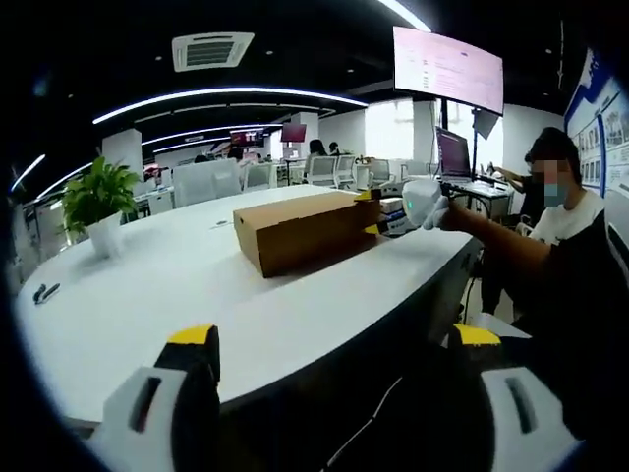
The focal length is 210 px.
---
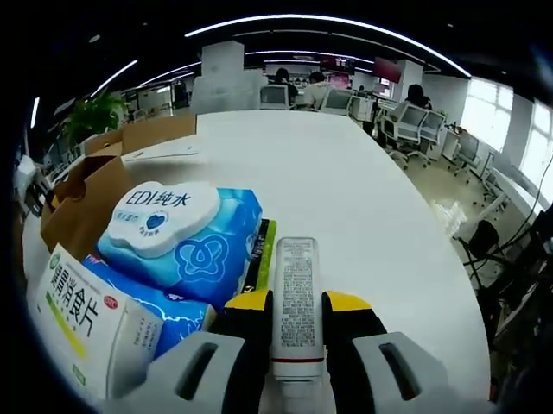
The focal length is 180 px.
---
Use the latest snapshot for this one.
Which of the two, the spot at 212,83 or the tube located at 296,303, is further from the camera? It would be the spot at 212,83.
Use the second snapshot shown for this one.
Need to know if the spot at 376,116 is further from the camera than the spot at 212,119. yes
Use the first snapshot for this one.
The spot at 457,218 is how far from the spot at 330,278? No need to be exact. I get 0.24m.
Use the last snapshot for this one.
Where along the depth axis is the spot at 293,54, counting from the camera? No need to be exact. Approximately 3.83m.
